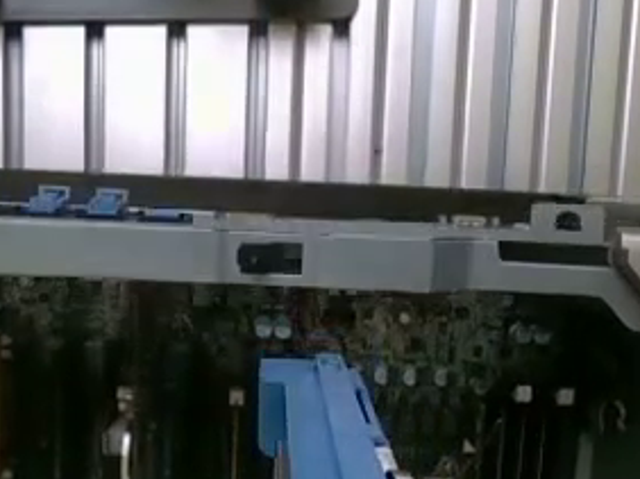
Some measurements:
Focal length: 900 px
Give me the range from the camera to pixel (173,41).
I'd estimate 43.6 centimeters.
How far is pixel (507,55) away from pixel (445,205)?
It comes to 8.4 centimeters.
What distance separates pixel (445,205) from the camera?
I'd say 42.2 centimeters.
Is pixel (507,55) farther from the camera than pixel (352,398), or is it the other way around?
My answer is pixel (507,55).
What's the depth of pixel (178,248) in this frame?
Its depth is about 27.3 centimeters.
Tell me how far into the scene pixel (384,309) sits, measured from the camera.
Looks like 43.0 centimeters.
What's the range from the camera to pixel (62,1)?
Somewhere near 42.6 centimeters.
